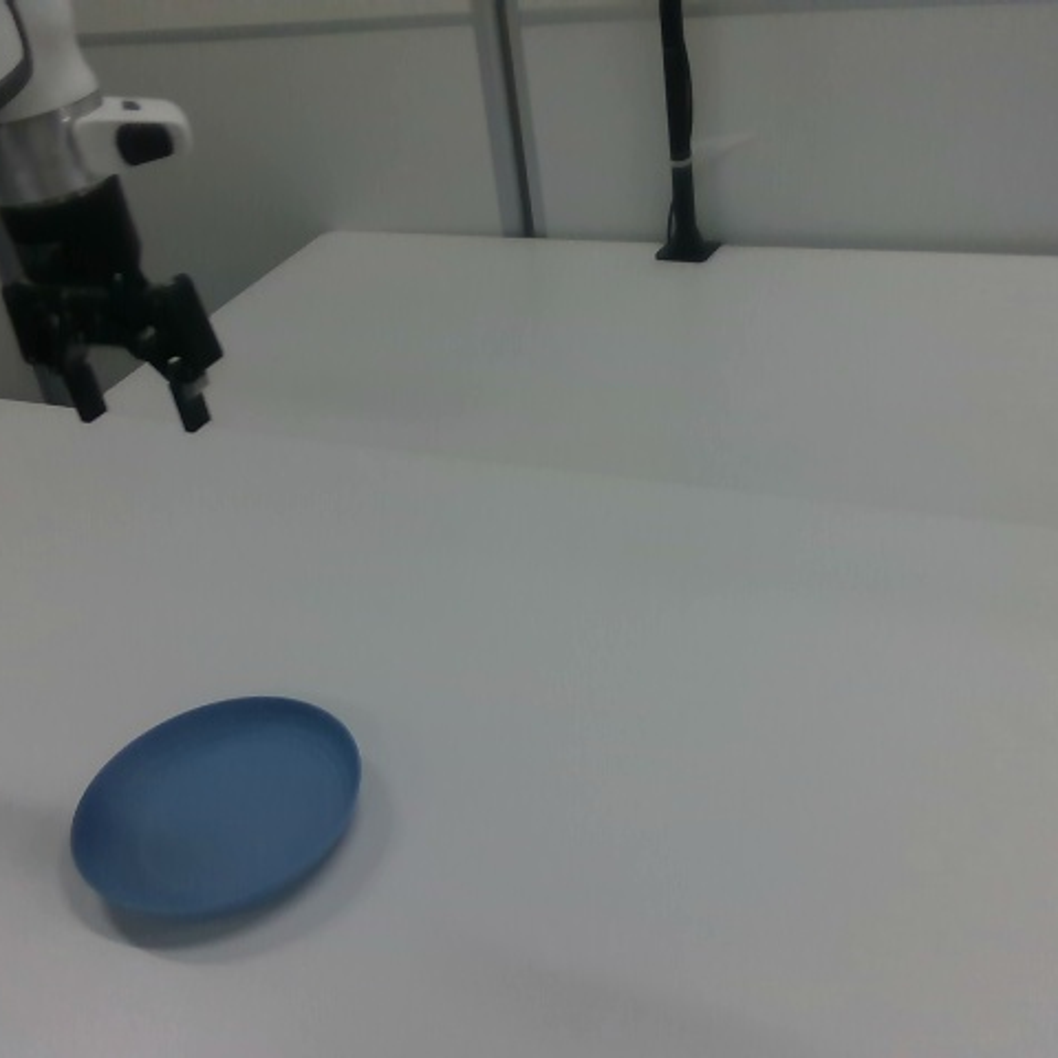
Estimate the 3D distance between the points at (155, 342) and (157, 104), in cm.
14.5
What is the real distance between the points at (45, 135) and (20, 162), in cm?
2.1
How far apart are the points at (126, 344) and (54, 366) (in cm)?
8.2
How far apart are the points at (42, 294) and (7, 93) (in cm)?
16.5
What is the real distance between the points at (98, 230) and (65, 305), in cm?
7.5
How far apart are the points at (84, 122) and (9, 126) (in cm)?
4.2
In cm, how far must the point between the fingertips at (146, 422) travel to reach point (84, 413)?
4.6
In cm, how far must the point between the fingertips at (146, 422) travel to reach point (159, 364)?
6.9
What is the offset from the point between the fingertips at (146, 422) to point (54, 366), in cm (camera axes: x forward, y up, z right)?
-0.9, 3.6, -6.0
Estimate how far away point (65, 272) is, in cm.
81.1
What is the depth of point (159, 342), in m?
0.854
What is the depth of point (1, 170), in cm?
77.2
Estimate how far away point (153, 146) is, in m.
0.797
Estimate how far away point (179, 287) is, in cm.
82.8
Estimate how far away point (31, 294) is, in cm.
88.0
